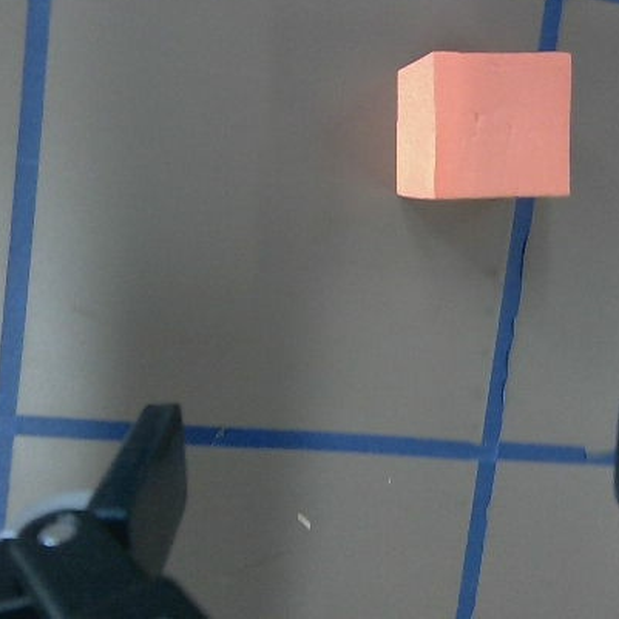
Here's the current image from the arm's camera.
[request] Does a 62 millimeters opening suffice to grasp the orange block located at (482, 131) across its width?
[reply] Nope.
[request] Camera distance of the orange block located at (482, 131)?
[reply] 12 inches.
